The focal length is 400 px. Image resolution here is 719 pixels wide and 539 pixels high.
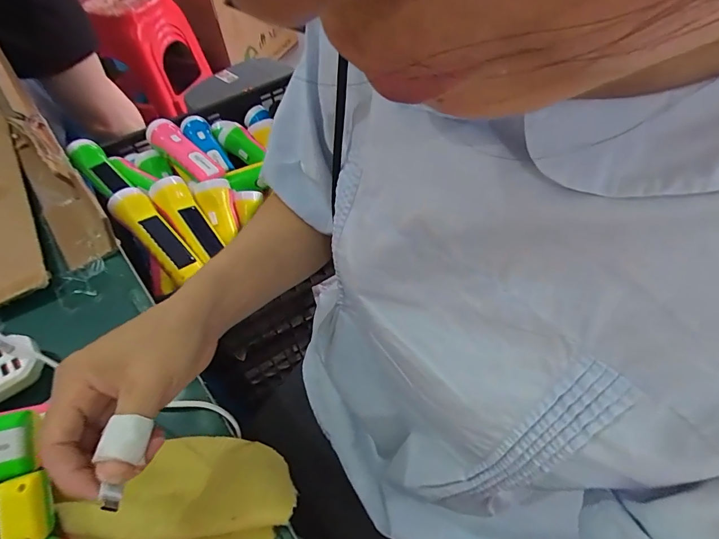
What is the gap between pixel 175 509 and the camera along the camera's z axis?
0.896 feet

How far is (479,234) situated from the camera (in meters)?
0.17

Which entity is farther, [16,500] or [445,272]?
[16,500]

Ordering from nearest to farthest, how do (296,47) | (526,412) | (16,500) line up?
(526,412), (16,500), (296,47)

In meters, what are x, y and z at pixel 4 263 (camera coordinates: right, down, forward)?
(-0.478, -0.008, 0.544)

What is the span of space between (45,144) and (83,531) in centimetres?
45.7

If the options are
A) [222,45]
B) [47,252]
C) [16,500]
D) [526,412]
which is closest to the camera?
[526,412]

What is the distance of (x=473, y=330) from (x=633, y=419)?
77 mm

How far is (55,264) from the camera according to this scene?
427 mm

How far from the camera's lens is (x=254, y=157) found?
0.72 m

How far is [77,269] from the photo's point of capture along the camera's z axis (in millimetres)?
432

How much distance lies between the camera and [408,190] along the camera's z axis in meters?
0.19

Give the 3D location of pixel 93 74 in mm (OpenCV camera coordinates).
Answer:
(-667, -490, 1015)

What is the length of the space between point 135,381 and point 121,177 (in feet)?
1.73

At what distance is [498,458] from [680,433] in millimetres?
103

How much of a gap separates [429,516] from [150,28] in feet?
5.95

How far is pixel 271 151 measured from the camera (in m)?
0.37

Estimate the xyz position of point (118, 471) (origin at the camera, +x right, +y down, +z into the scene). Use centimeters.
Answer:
(-12.2, 10.2, 20.5)

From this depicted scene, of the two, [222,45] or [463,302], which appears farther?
[222,45]

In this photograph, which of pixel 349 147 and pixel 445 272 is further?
pixel 349 147

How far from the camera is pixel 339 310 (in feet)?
1.26

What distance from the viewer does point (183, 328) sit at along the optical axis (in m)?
0.25

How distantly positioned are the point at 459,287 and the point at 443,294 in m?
0.01
